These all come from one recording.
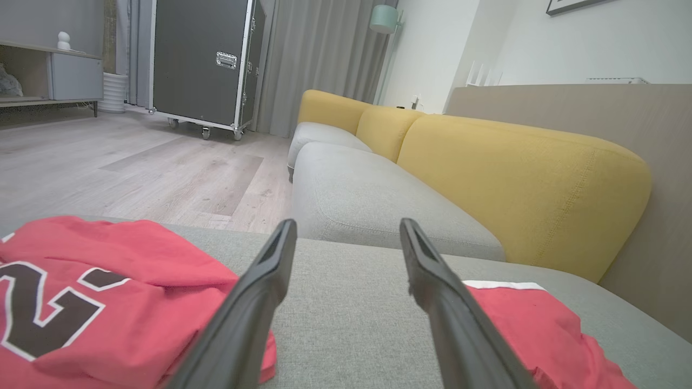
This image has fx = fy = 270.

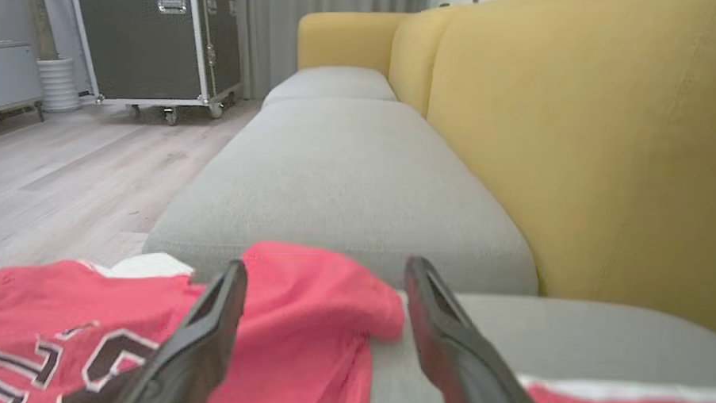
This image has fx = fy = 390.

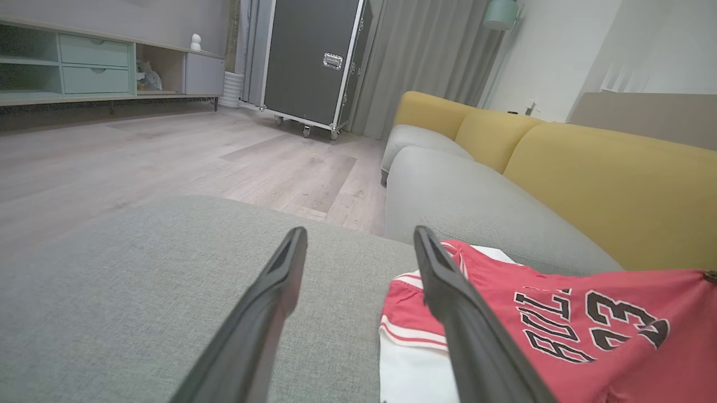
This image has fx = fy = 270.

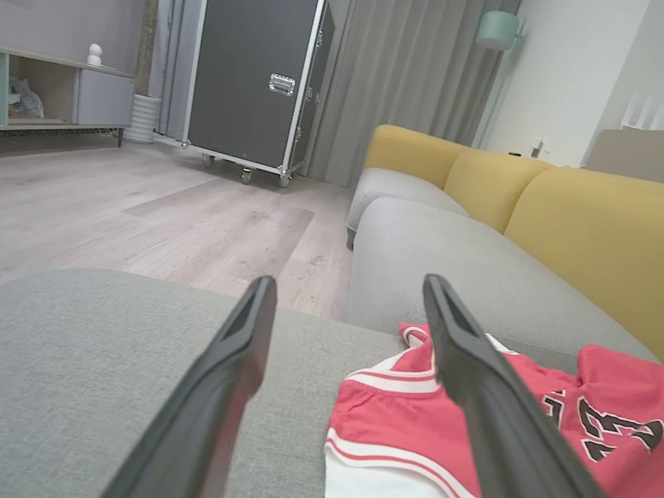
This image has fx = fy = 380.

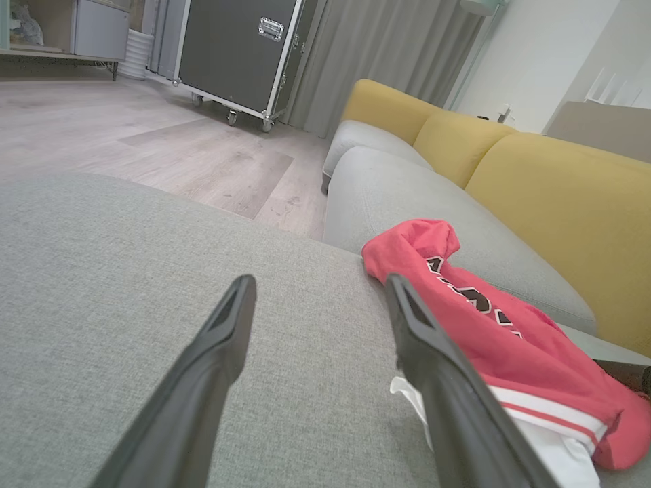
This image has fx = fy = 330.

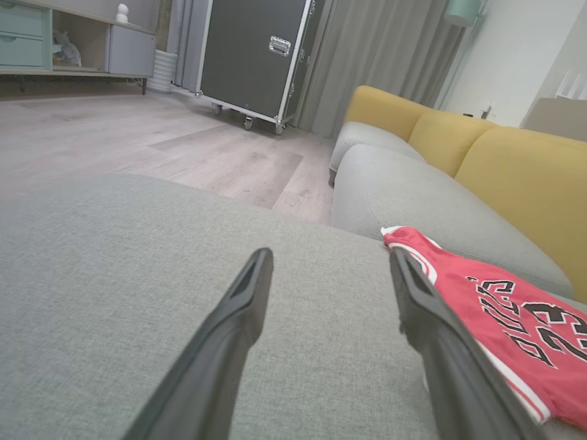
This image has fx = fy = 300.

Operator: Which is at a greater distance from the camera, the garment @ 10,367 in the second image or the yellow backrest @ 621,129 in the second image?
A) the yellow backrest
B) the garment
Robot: A
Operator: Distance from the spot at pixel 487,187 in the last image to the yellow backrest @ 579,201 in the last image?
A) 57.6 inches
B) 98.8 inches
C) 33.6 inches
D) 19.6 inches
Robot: D
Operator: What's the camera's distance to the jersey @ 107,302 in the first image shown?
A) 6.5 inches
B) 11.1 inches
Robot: A
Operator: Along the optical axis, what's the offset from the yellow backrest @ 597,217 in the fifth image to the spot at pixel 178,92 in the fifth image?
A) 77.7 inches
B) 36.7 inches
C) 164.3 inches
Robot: A
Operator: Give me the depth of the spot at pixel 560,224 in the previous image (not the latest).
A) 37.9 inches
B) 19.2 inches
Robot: A
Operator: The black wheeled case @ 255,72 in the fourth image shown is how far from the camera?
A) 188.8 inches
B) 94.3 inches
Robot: B
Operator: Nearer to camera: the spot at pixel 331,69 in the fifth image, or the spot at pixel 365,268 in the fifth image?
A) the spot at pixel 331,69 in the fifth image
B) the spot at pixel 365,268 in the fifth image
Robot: B
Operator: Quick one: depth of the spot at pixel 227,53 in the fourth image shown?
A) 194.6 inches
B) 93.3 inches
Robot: B
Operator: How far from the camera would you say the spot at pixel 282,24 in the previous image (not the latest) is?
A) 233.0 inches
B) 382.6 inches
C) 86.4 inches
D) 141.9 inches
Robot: C
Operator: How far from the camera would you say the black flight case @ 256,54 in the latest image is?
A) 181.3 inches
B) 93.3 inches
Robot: B
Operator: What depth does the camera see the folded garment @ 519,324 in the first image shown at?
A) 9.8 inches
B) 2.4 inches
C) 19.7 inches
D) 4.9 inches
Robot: A
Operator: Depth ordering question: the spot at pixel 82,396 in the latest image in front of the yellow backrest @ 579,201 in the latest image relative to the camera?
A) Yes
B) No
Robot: A
